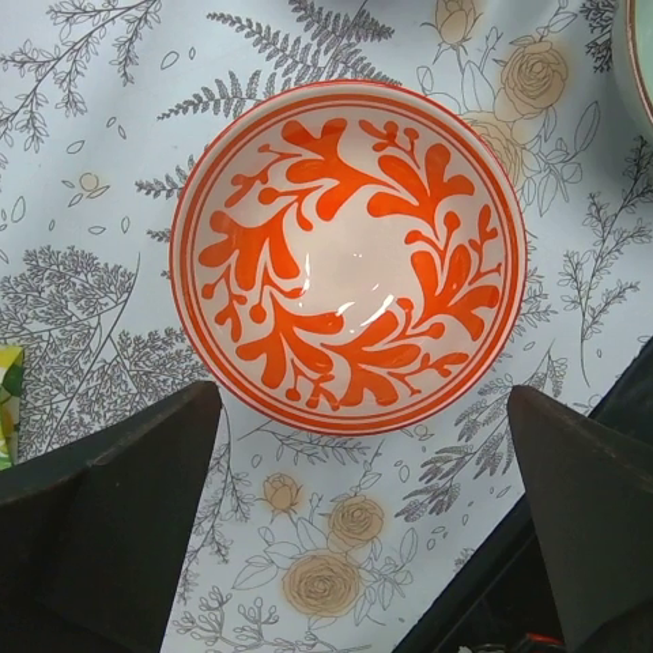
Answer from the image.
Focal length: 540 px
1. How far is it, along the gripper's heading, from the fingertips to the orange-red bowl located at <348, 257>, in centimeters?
7.8
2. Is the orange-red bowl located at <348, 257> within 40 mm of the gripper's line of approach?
Yes.
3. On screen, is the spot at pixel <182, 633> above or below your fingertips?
Below.
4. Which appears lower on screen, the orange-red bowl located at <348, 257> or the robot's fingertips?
The robot's fingertips.
